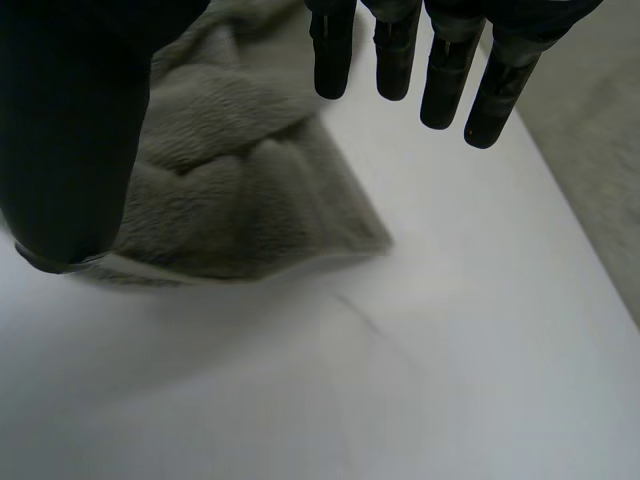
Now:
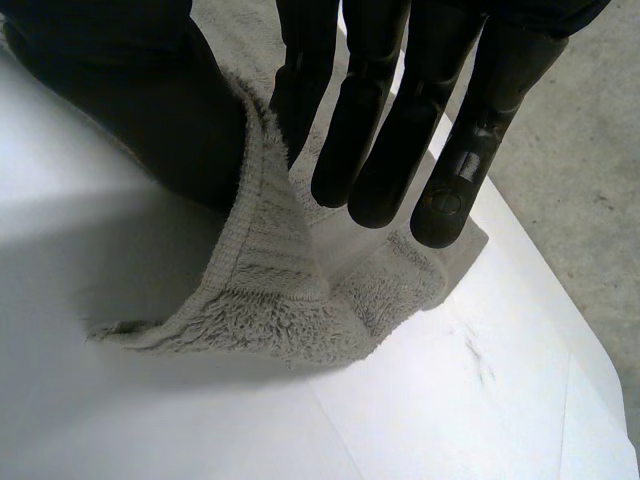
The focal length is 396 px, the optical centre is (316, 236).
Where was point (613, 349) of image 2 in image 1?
out of view
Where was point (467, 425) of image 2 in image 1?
out of view
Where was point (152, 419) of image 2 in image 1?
out of view
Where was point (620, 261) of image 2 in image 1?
out of view
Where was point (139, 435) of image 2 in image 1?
out of view
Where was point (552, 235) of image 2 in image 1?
out of view
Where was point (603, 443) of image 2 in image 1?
out of view
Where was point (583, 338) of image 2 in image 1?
out of view
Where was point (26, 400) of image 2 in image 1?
out of view
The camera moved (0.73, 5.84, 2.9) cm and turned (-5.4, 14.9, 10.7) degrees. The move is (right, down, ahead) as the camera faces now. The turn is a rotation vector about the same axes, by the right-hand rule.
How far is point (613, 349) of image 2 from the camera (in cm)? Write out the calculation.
In image 1: out of view, so can't triangulate
Depth by eye ≈ 58.5 cm
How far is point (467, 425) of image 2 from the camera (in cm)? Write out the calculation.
In image 1: out of view, so can't triangulate
Depth by eye ≈ 24.6 cm
